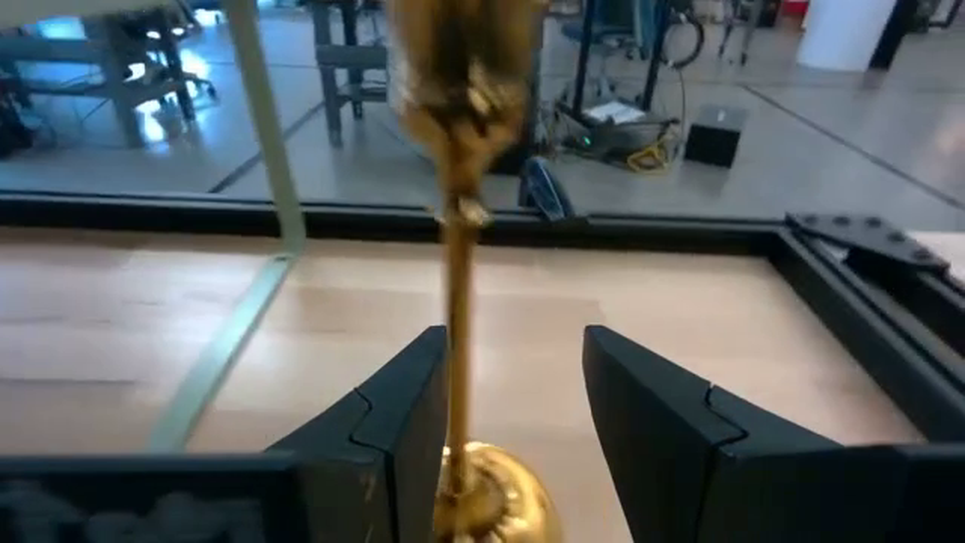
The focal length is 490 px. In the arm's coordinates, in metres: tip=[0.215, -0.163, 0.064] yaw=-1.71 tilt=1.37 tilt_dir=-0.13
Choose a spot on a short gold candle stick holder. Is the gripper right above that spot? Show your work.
Short gold candle stick holder: pixel (457, 258)
Spot straight below the gripper: (527, 351)
Error right in the image: about -0.014 m
Error up in the image: about 0.002 m
Image right, in the arm's axes = (cos(yaw), sin(yaw)) = (cos(-1.71), sin(-1.71)) = (-0.139, -0.990)
Image up, in the arm's axes = (-sin(yaw), cos(yaw)) = (0.990, -0.139)
Move = error right * image right + error up * image up = -0.014 * (-0.139, -0.990) + 0.002 * (0.990, -0.139) = (0.004, 0.014) m
Goal = tip + move = (0.215, -0.163) + (0.004, 0.014) = (0.219, -0.149) m
Length of the move = sqrt(0.004^2 + 0.014^2) = 0.015 m
Lined up (within 0.02 m)? 0.015 < 0.02, so yes
